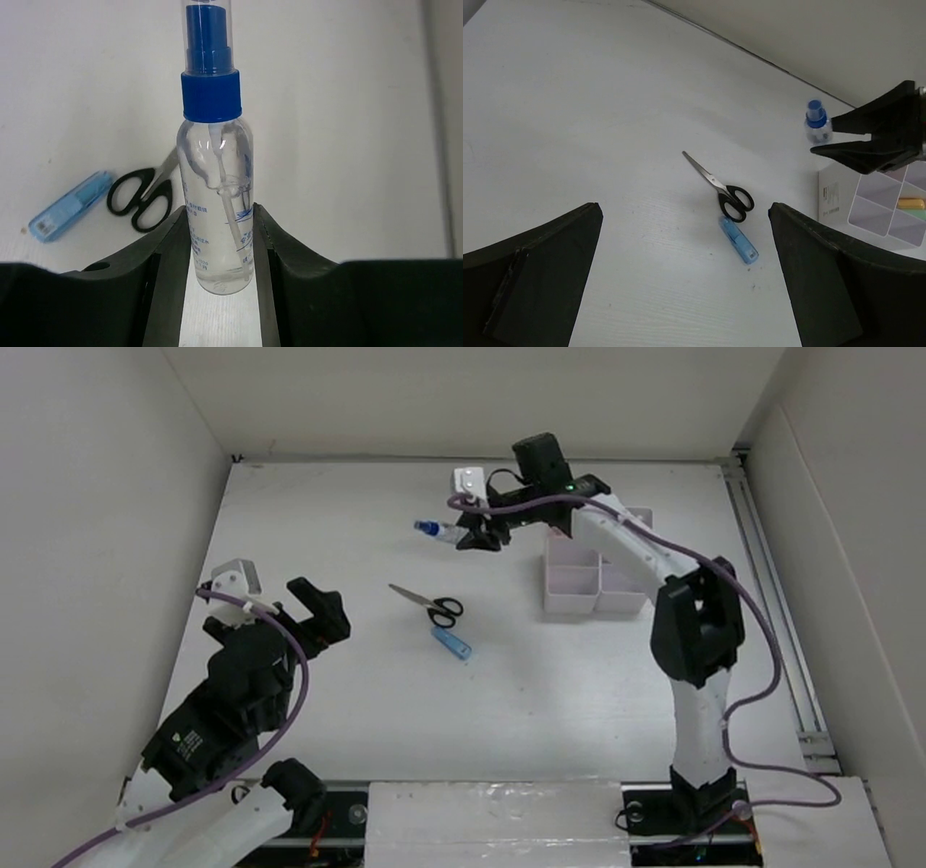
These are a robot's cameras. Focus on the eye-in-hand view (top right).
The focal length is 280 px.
how far is the scissors @ 722,189 in front of gripper along the direction its pointing
In centimetres, please.
Answer:
21.1 cm
The gripper tips — how far from the tube @ 737,241, in centimetres?
Answer:
32.7 cm
The scissors @ 722,189, left of the hand or right of it?
Answer:
right
